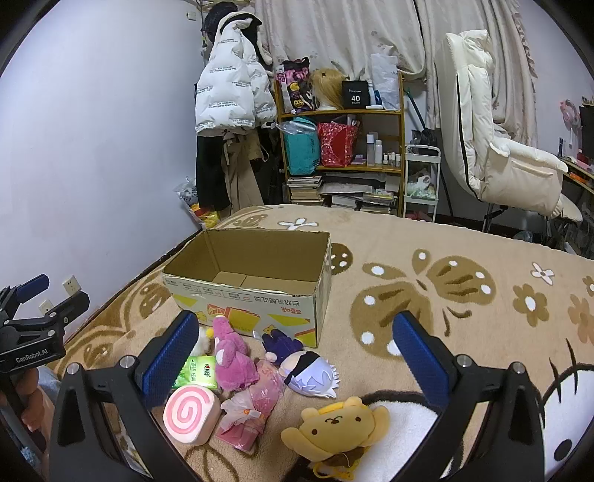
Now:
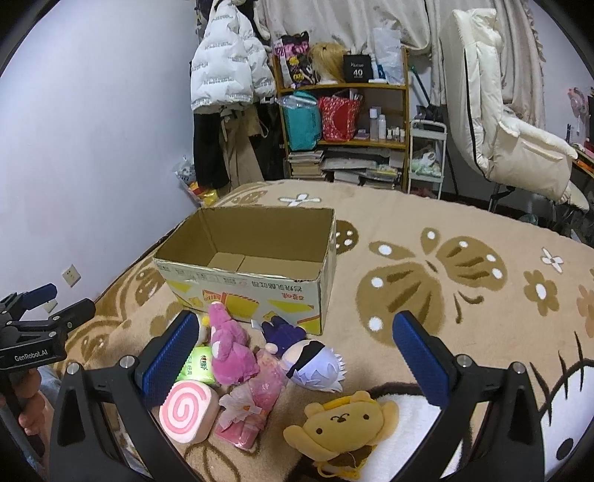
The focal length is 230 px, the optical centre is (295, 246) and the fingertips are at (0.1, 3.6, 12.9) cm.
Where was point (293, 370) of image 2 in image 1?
[291, 376]
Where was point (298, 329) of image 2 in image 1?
[296, 341]
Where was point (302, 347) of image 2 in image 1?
[299, 356]
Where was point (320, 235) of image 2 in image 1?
[316, 256]
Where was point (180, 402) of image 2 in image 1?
[184, 404]
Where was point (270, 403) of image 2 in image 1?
[269, 408]
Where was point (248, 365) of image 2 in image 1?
[250, 372]
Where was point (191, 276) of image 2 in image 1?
[198, 291]
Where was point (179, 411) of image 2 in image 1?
[182, 413]
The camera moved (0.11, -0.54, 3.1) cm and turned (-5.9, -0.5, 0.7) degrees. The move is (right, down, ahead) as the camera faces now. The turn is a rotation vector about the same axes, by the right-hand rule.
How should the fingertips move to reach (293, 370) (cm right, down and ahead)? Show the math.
Match in image 1: (291, 376)
Lens distortion: too large to triangulate
Depth by eye ≈ 21.5 cm
Right of the camera ≈ -0.2 cm
Down from the camera ≈ 13.1 cm
From the fingertips = (right, down, depth) - fingertips = (-0.2, 13.1, 21.5) - (0.1, 3.6, 12.9) = (-0.3, 9.5, 8.6) cm
Would the fingertips close on that exact spot? no
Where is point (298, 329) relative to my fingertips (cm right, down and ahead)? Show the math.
Match in image 1: (296, 341)
Lens distortion: too large to triangulate
Depth by eye ≈ 27.1 cm
Right of the camera ≈ 0.4 cm
Down from the camera ≈ 10.3 cm
From the fingertips = (right, down, depth) - fingertips = (0.4, 10.3, 27.1) - (0.1, 3.6, 12.9) = (0.3, 6.7, 14.2) cm
Would the fingertips close on that exact spot? no
